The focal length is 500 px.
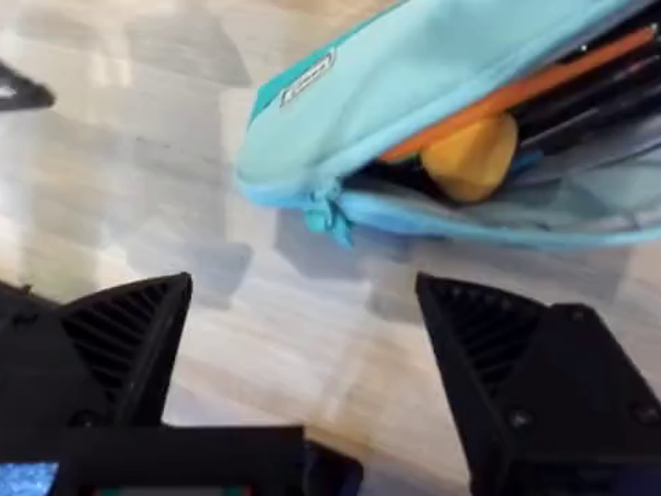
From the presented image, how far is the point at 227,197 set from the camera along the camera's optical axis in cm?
31.7

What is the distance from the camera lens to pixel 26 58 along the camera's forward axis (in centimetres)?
32.9

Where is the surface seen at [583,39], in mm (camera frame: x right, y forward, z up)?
(85, 176, 71)

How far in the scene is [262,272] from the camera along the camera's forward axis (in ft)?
1.071

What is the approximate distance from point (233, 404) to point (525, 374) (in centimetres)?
28.4

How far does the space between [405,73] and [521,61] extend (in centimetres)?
4.0

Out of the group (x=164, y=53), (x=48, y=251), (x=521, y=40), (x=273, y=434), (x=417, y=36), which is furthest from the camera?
(x=48, y=251)

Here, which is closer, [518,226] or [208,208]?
[518,226]

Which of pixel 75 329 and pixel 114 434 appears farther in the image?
pixel 75 329

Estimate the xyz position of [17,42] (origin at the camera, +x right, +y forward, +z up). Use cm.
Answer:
(-21.3, 32.7, 14.0)

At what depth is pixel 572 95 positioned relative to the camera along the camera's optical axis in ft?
0.695

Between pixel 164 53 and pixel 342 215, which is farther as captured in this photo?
pixel 164 53

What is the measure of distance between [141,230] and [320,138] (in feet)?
0.629

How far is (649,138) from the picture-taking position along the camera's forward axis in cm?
20.3

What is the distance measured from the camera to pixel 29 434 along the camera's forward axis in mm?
103

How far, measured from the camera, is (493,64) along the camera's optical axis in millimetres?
179

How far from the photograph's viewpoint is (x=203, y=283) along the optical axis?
343 mm

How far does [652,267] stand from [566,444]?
7.52 inches

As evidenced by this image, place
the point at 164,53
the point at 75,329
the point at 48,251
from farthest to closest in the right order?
the point at 48,251
the point at 164,53
the point at 75,329

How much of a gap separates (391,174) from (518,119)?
0.190 ft

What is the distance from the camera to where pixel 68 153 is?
343 millimetres

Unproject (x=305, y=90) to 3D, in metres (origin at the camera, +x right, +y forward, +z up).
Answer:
(-0.012, 0.232, 0.073)
